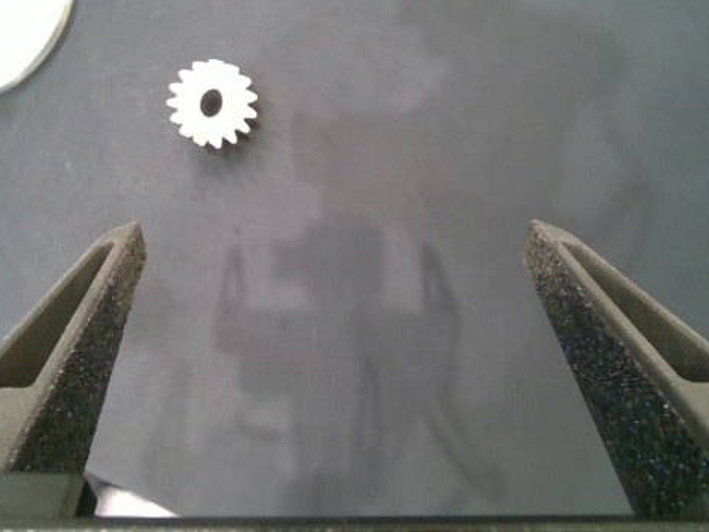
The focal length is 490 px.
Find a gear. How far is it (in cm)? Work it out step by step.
Position in the image: (212, 99)
Endpoints: (181, 71), (242, 133)
Size in pixels = √((242 - 181)² + (133 - 71)²) = 87 px
Real size ≈ 4.3 cm
Distance = focal length × real size / size in pixels = 490 × 4.3 / 87 = 24.2 cm
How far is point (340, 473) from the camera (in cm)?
27.8
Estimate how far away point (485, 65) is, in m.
0.25
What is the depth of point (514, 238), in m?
0.26
